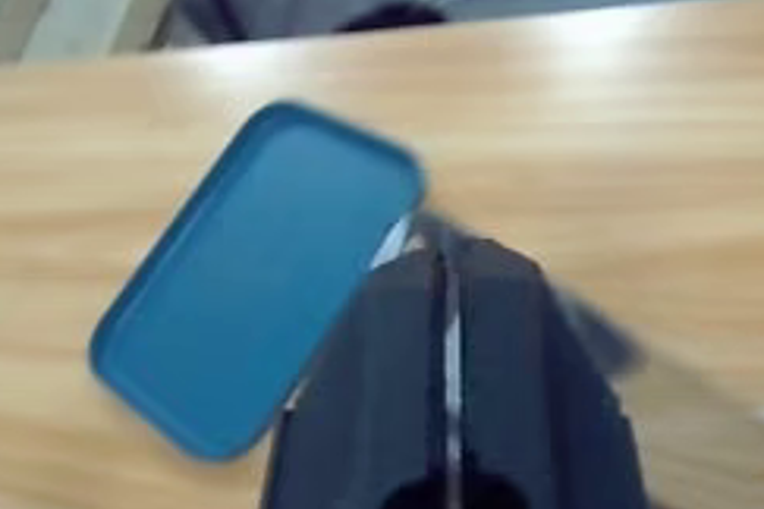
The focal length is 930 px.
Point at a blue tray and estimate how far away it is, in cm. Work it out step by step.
Position in the image: (221, 318)
Endpoints: (152, 420), (352, 127)
Size in pixels = √((352 − 152)² + (420 − 127)²) = 355 px
Real size ≈ 23.4 cm
Depth = focal length × real size ÷ size in pixels = 930 × 23.4 ÷ 355 = 61.3 cm
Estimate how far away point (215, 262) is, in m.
0.634
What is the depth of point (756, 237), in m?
0.484
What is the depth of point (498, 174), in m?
0.569
